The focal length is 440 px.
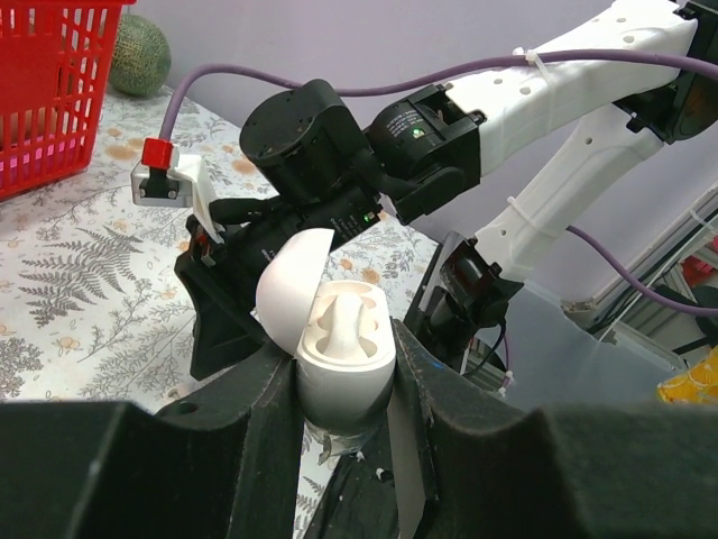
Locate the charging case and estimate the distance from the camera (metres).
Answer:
[346, 357], 0.098 metres

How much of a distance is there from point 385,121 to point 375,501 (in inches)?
12.99

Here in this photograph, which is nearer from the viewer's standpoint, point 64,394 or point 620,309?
point 64,394

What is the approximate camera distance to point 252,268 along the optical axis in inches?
12.70

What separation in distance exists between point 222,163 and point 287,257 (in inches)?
25.76

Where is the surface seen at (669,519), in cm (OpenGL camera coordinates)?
(2.2, -1.7, -2.9)

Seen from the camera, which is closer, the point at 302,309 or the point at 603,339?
the point at 302,309

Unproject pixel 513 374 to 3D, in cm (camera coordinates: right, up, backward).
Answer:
(22.5, -13.9, -60.5)

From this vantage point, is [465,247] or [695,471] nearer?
[695,471]

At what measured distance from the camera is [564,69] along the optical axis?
0.31 m

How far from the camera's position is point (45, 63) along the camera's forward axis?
1.372ft

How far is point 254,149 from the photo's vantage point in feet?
0.88

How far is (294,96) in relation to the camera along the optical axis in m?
0.27

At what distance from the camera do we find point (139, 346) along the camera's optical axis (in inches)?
16.55

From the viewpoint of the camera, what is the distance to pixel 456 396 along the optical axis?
81 mm

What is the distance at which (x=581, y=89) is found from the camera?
32.6 cm

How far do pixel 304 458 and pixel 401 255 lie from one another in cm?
39.0

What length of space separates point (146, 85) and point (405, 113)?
23.28 inches
